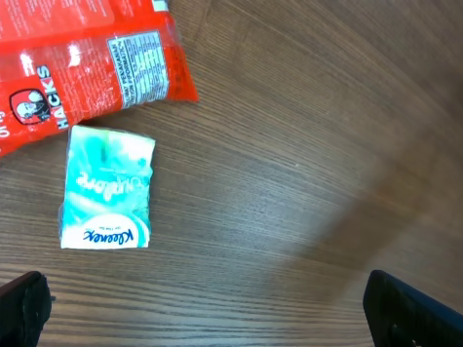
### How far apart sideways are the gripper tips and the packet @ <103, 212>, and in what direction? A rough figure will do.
6cm left

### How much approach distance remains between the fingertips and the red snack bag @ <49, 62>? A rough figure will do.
about 10cm

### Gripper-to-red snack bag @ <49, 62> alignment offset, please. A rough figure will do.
8cm left and 5cm up

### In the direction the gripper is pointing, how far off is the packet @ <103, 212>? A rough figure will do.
about 9cm

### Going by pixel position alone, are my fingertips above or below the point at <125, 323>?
above

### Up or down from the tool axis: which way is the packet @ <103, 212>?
down

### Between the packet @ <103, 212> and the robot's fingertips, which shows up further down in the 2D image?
the robot's fingertips

